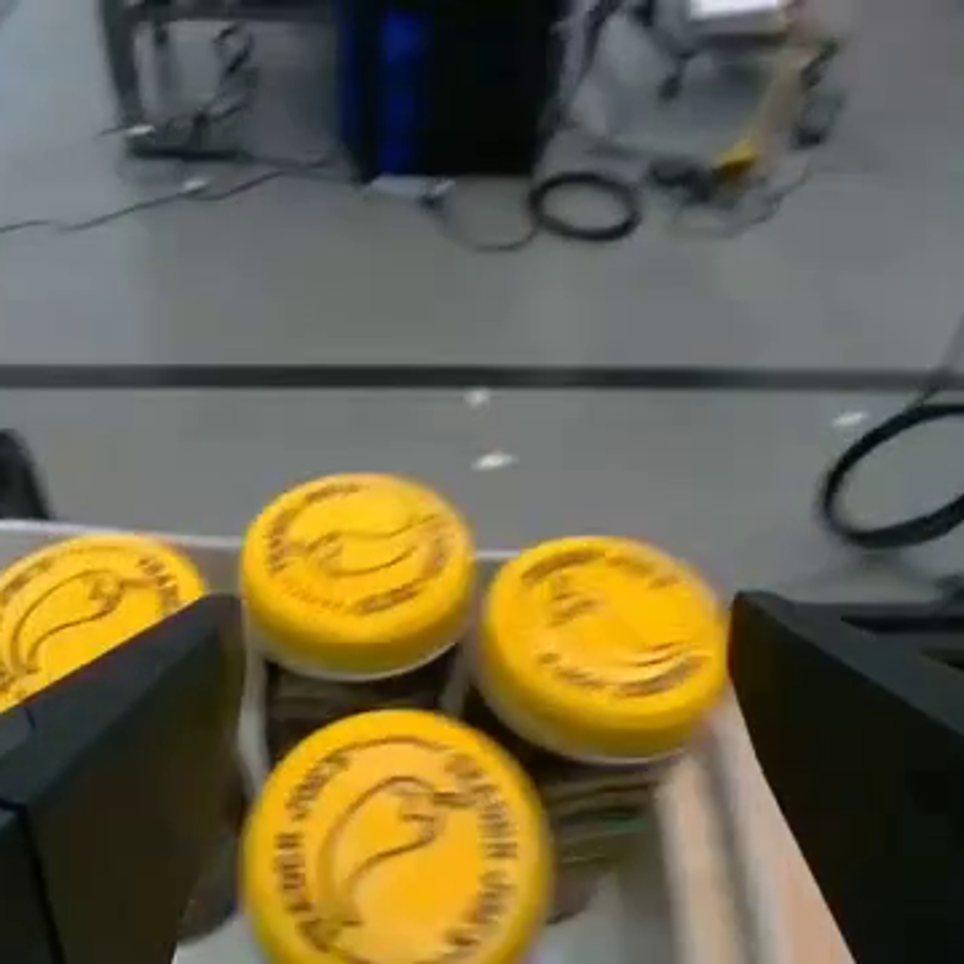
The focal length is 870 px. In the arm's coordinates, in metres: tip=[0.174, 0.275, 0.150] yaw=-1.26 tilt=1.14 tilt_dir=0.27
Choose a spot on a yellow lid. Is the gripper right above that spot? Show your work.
Yellow lid: at (394, 839)
Spot straight below the gripper: (439, 801)
Gap right in the image ≈ -0.007 m
Gap up in the image ≈ -0.006 m
Image right, in the arm's axes = (cos(yaw), sin(yaw)) = (cos(-1.26), sin(-1.26)) = (0.306, -0.952)
Image up, in the arm's axes = (-sin(yaw), cos(yaw)) = (0.952, 0.306)
Move = gap right × image right + gap up × image up = -0.007 × (0.306, -0.952) + (-0.006) × (0.952, 0.306) = (-0.008, 0.005) m
New position = tip + move = (0.174, 0.275) + (-0.008, 0.005) = (0.166, 0.280) m
Length of the move = √((-0.008)² + 0.005²) = 0.009 m
Lined up (within 0.02 m)? 0.009 < 0.02, so yes
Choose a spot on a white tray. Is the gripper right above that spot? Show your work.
White tray: at (686, 909)
Spot straight below the gripper: (439, 801)
Gap right in the image ≈ 0.062 m
Gap up in the image ≈ 0.006 m (measured parallel to the ground, though from here the point appears below the landing spot)
Image right, in the arm's axes = (cos(yaw), sin(yaw)) = (cos(-1.26), sin(-1.26)) = (0.306, -0.952)
Image up, in the arm's axes = (-sin(yaw), cos(yaw)) = (0.952, 0.306)
Move = gap right × image right + gap up × image up = 0.062 × (0.306, -0.952) + 0.006 × (0.952, 0.306) = (0.025, -0.057) m
New position = tip + move = (0.174, 0.275) + (0.025, -0.057) = (0.199, 0.218) m
Length of the move = √(0.025² + (-0.057)²) = 0.062 m
Lined up (within 0.02 m)? 0.062 ≥ 0.02, so no
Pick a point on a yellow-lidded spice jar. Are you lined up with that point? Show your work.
Yellow-lidded spice jar: at (357, 547)
Spot straight below the gripper: (439, 801)
Gap right in the image ≈ -0.015 m
Gap up in the image ≈ 0.054 m
Image right, in the arm's axes = (cos(yaw), sin(yaw)) = (cos(-1.26), sin(-1.26)) = (0.306, -0.952)
Image up, in the arm's axes = (-sin(yaw), cos(yaw)) = (0.952, 0.306)
Move = gap right × image right + gap up × image up = -0.015 × (0.306, -0.952) + 0.054 × (0.952, 0.306) = (0.047, 0.031) m
New position = tip + move = (0.174, 0.275) + (0.047, 0.031) = (0.221, 0.306) m
Length of the move = √(0.047² + 0.031²) = 0.056 m
Lined up (within 0.02 m)? 0.056 ≥ 0.02, so no
